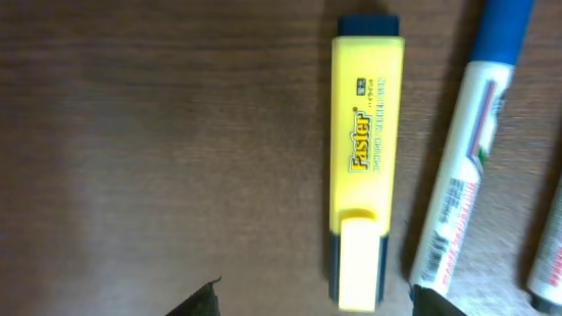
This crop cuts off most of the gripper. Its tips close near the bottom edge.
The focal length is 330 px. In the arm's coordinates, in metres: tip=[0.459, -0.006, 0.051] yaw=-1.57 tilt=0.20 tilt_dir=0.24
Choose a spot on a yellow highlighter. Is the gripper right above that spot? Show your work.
Yellow highlighter: pixel (367, 44)
Spot straight below the gripper: (324, 240)
Offset right in the image: about 0.015 m
Offset up in the image: about 0.076 m
Image right, in the arm's axes = (cos(yaw), sin(yaw)) = (cos(-1.57), sin(-1.57)) = (0.001, -1.000)
Image up, in the arm's axes = (-sin(yaw), cos(yaw)) = (1.000, 0.001)
Move = offset right * image right + offset up * image up = 0.015 * (0.001, -1.000) + 0.076 * (1.000, 0.001) = (0.076, -0.015) m
Target = tip + move = (0.459, -0.006) + (0.076, -0.015) = (0.535, -0.021) m
Length of the move = sqrt(0.076^2 + (-0.015)^2) = 0.077 m
Lined up (within 0.02 m)? 0.077 >= 0.02, so no
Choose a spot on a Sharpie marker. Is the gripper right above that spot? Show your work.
Sharpie marker: pixel (499, 41)
Spot straight below the gripper: (324, 240)
Offset right in the image: about 0.060 m
Offset up in the image: about 0.077 m
Image right, in the arm's axes = (cos(yaw), sin(yaw)) = (cos(-1.57), sin(-1.57)) = (0.001, -1.000)
Image up, in the arm's axes = (-sin(yaw), cos(yaw)) = (1.000, 0.001)
Move = offset right * image right + offset up * image up = 0.060 * (0.001, -1.000) + 0.077 * (1.000, 0.001) = (0.077, -0.060) m
Target = tip + move = (0.459, -0.006) + (0.077, -0.060) = (0.536, -0.066) m
Length of the move = sqrt(0.077^2 + (-0.060)^2) = 0.098 m
Lined up (within 0.02 m)? 0.098 >= 0.02, so no
